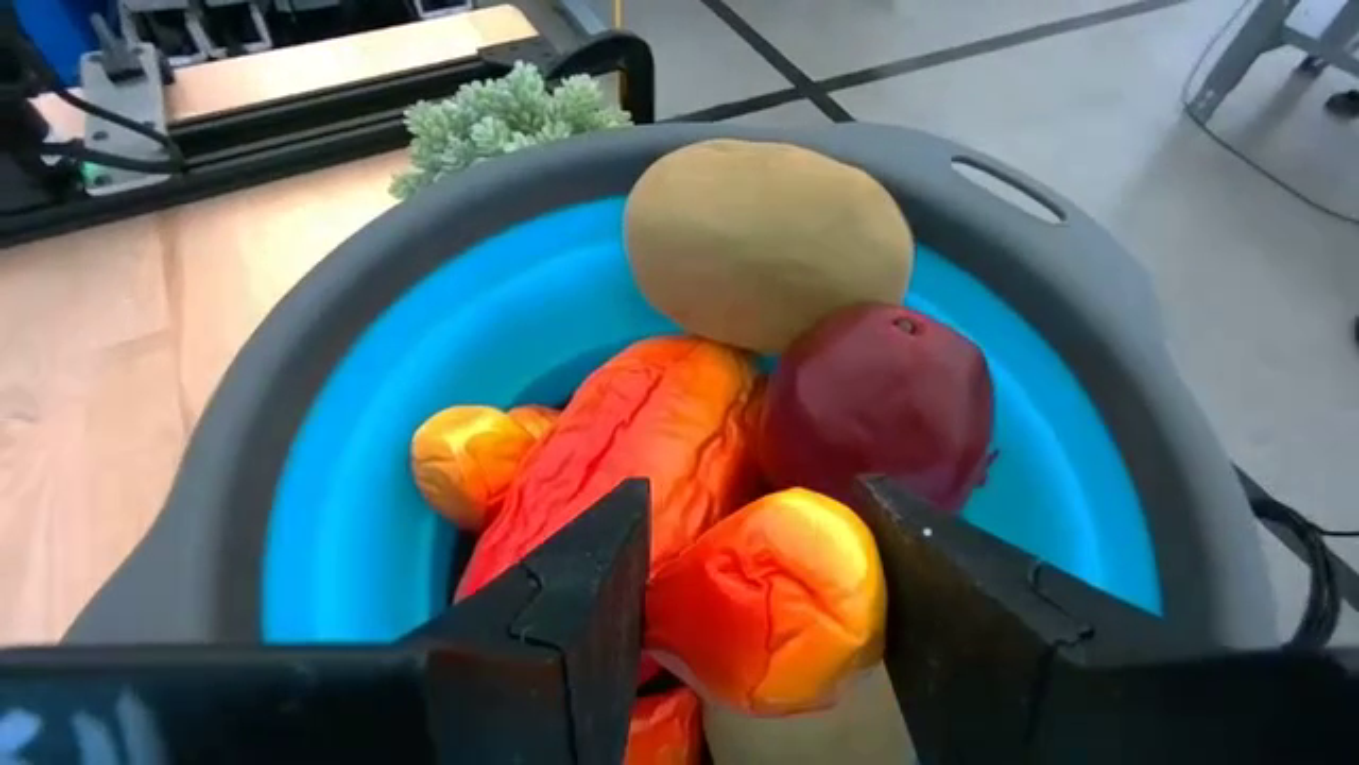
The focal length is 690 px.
If the camera pans left, does the small orange-yellow fruit at (472, 451) leave the frame earlier or later than whatever is at the centre right now?
=> later
Which way would a fan aimed from the long red-orange fruit at (616, 460) at the dark red round fruit at (882, 404) push the air, left or right as seen by the camera?
=> right
A caption banner slides in from one edge of the photo. From which edge, bottom or top, must it come to cover the long red-orange fruit at (616, 460) before the olive-green oval fruit at (767, 241)?
=> bottom
